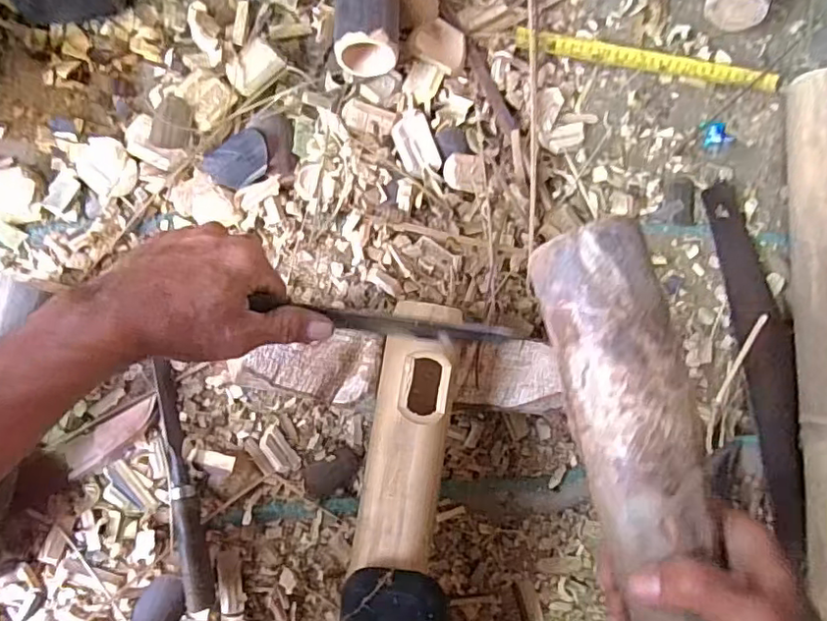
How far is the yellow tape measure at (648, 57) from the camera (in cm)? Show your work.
Endpoints: (515, 37), (779, 86)
Physical span ≈ 28.1 cm
Span in pixels = √((779 - 515)² + (86 - 37)²) = 269 px
Focal length ≈ 580 px
Depth = focal length × physical span / span in pixels = 580 × 28.1 / 269 = 60.6 cm
